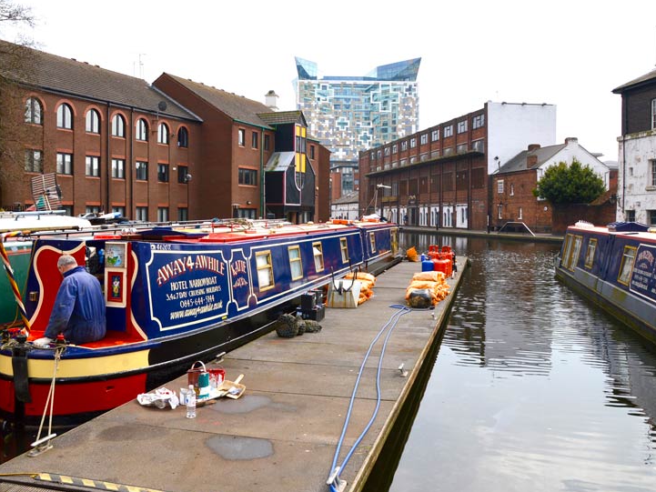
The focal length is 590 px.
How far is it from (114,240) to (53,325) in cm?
156

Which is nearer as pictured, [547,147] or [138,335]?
[138,335]

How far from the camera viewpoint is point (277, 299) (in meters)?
12.7

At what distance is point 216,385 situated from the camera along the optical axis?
752cm

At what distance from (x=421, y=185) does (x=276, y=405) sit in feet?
219

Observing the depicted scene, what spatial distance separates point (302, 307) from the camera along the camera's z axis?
41.3 feet

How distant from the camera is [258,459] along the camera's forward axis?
5560 millimetres

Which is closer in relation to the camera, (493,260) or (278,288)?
(278,288)

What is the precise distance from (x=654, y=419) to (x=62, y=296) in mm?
8633

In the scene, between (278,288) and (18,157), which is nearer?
(278,288)

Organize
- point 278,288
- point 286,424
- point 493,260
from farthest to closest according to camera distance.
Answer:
point 493,260 → point 278,288 → point 286,424

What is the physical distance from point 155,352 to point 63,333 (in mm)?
1229

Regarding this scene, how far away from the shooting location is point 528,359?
12419 mm

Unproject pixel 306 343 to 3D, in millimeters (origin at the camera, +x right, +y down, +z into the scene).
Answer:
(-398, 1755, 10674)

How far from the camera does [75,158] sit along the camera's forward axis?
28084mm

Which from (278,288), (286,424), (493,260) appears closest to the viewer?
(286,424)

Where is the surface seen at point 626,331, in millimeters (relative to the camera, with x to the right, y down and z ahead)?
(7454, 2138, 15213)

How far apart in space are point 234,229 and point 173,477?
9.71 meters

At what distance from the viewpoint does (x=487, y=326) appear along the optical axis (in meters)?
15.9

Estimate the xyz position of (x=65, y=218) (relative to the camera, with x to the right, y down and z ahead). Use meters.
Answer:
(-5.96, -0.62, 13.15)

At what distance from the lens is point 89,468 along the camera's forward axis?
5265mm

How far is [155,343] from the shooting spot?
8.07 meters

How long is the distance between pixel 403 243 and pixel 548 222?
12785mm
